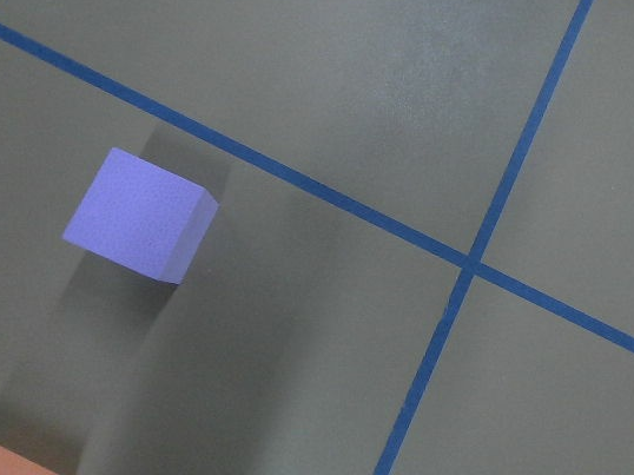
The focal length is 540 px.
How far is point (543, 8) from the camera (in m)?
0.44
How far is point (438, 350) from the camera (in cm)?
38.5
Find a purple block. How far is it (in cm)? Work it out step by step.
Pixel: (143, 216)
Edge pixels: (87, 192), (199, 242)
Apparent size = √((199 - 87)² + (242 - 192)²) = 123 px
Real size ≈ 7.5 cm
Depth = focal length · real size / apparent size = 540 · 7.5 / 123 = 32.9 cm
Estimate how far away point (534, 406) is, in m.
0.39
